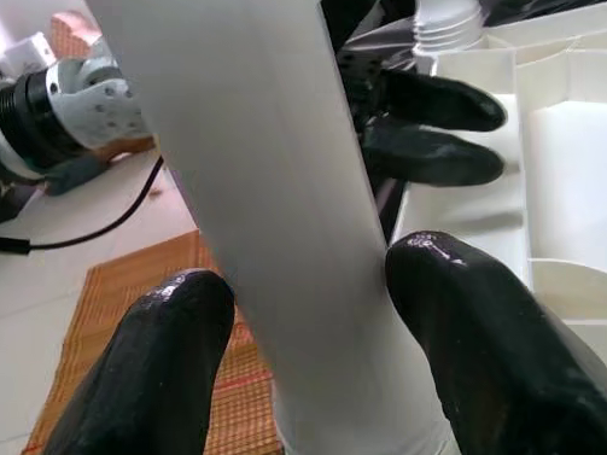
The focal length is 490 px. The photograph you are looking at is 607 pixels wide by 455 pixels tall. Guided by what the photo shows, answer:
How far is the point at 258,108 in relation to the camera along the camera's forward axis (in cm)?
7.7

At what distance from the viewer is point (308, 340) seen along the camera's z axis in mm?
99

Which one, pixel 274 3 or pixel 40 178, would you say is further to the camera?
pixel 40 178

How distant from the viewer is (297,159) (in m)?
0.082

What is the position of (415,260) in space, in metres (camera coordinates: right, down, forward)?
(0.019, 0.006, 0.086)

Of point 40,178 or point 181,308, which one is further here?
point 40,178

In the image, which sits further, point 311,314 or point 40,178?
point 40,178

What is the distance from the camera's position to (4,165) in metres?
0.303

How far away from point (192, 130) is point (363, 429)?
0.243 ft

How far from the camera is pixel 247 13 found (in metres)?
0.071

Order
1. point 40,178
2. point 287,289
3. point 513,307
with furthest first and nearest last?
point 40,178 > point 287,289 > point 513,307

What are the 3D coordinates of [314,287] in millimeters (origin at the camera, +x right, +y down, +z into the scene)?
(2, 11, 94)

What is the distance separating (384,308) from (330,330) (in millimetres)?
12

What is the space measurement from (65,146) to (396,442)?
10.98 inches

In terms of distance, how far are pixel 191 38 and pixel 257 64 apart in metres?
0.011

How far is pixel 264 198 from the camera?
8.4cm

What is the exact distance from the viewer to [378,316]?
10.1cm

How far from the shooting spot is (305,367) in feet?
0.336

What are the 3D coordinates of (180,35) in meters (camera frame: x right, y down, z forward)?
(-0.018, -0.028, 0.070)

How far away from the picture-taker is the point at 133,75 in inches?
2.98

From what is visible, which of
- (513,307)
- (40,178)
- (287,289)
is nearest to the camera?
(513,307)

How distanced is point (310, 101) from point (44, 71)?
0.284m
